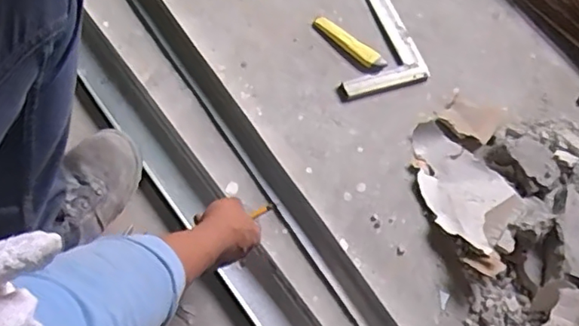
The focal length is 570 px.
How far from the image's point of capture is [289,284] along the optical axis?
2.714ft

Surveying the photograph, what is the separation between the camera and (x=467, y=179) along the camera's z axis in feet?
2.973

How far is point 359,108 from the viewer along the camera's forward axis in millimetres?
981

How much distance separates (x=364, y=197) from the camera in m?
0.904

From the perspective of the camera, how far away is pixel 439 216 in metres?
0.882

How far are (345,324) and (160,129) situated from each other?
0.421 m

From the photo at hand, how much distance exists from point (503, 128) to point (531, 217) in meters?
0.182

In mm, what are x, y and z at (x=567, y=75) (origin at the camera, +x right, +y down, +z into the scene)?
(512, -160, 1059)

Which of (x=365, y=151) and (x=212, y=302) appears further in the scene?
(x=365, y=151)

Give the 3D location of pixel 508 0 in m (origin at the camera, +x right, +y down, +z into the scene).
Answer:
(0.428, -0.318, 1.123)

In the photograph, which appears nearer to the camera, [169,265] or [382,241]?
[169,265]

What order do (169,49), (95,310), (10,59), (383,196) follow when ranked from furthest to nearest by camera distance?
(169,49)
(383,196)
(10,59)
(95,310)

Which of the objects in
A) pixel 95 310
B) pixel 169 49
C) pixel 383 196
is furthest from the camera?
pixel 169 49

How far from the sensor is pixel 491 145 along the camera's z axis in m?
0.953

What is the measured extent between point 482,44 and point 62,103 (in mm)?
780

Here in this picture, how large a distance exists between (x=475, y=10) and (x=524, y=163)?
0.344 meters

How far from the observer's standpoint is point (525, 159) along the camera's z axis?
3.053 feet

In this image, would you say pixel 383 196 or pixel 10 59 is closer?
pixel 10 59

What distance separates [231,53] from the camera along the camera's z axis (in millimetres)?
997

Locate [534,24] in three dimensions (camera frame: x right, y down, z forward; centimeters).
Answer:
(47.0, -26.5, 110.1)

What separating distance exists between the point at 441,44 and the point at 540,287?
1.517 feet

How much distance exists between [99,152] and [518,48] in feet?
2.544

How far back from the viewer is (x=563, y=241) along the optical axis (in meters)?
0.842
